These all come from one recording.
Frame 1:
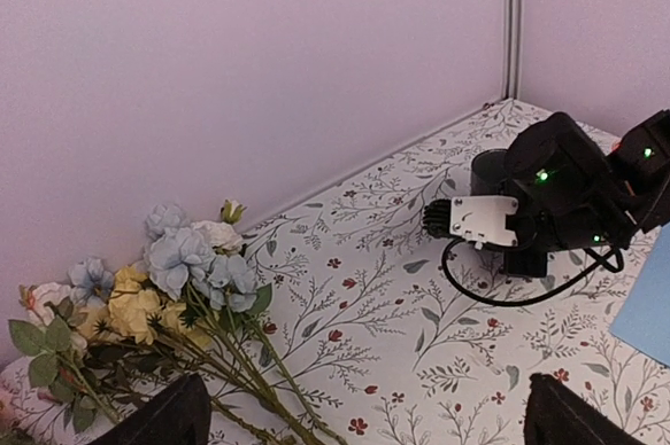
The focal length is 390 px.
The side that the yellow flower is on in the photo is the left.
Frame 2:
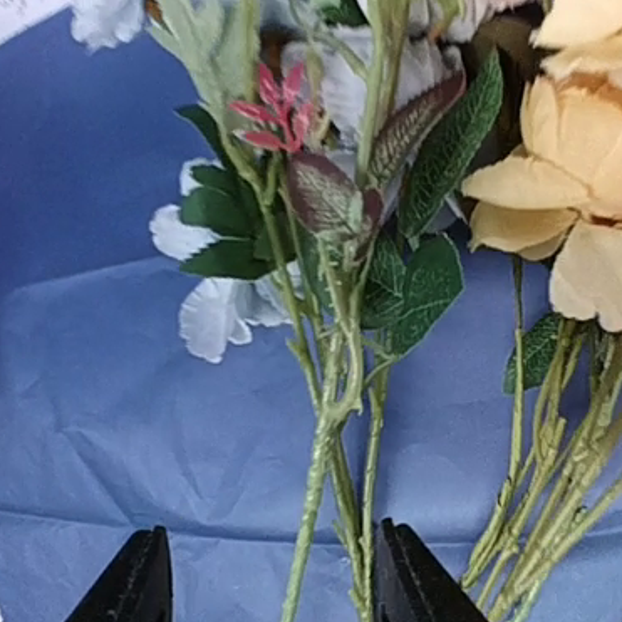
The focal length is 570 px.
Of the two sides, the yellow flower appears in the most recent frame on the right.
